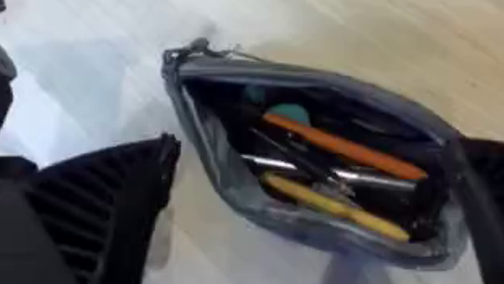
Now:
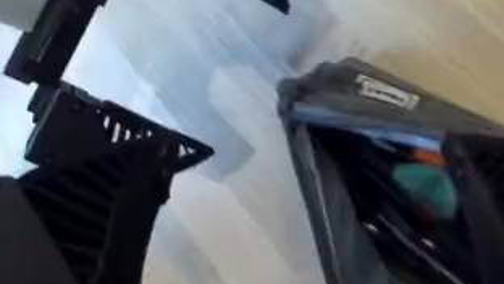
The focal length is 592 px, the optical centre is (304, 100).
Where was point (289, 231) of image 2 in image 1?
[182, 203]
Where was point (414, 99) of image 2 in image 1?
[274, 64]
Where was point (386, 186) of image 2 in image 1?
[256, 132]
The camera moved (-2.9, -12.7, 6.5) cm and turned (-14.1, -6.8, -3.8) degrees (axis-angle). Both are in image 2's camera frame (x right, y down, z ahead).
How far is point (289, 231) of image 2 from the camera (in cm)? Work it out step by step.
In image 1: (182, 203)
Lens distortion: small
Without the rotation = (182, 203) rotated by (14.1, 6.8, 3.8) degrees = (253, 50)
Shift in y = 50 − 231 = -181 px
Pixels from centre = 50 − 100 = -50 px
Depth = (focal length × move down − pixels from centre × move ahead) / shift = (592 × (-12.7) − (-50) × 6.5) / (-181) = (-7518.4 − (-325)) / (-181) = -7193.4 / (-181) = 39.7 cm
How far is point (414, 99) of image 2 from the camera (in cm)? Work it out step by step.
In image 1: (274, 64)
Lens distortion: small
Without the rotation = (274, 64) rotated by (14.1, 6.8, 3.8) degrees = (353, -87)
Shift in y = -87 − 99 = -186 px
Pixels from centre = -87 − 100 = -187 px
Depth = (focal length × move down − pixels from centre × move ahead) / shift = (592 × (-12.7) − (-187) × 6.5) / (-186) = (-7518.4 − (-1215.5)) / (-186) = -6302.9 / (-186) = 33.9 cm
